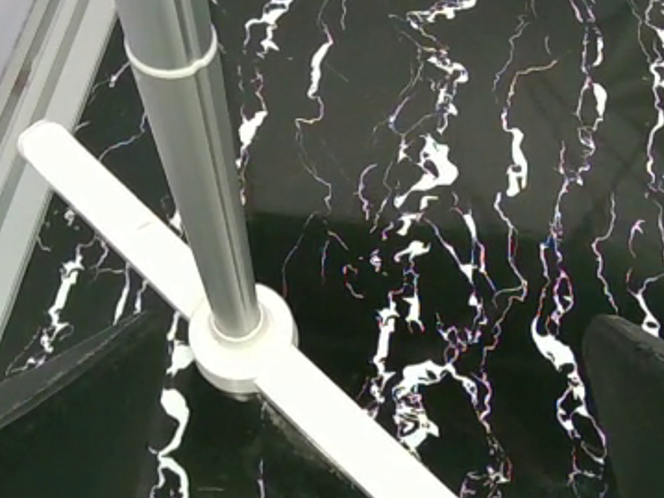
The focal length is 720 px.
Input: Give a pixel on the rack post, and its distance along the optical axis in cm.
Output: (176,71), 18.8 centimetres
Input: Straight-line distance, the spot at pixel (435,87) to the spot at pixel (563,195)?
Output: Around 11.5 centimetres
